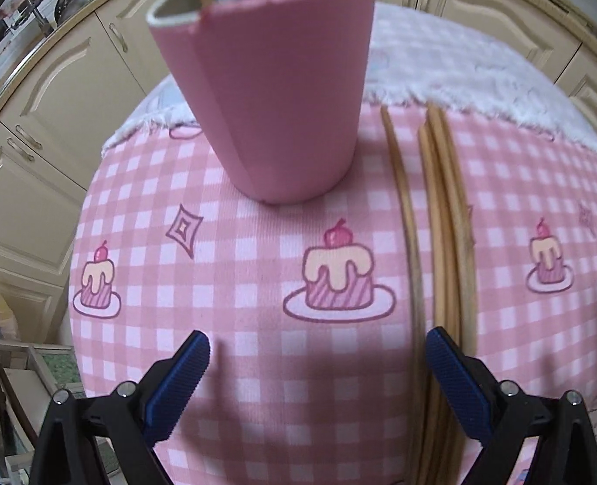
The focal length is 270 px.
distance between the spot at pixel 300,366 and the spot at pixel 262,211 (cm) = 8
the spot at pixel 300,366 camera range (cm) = 12
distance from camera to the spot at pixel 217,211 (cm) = 15
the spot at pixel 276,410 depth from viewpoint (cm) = 11
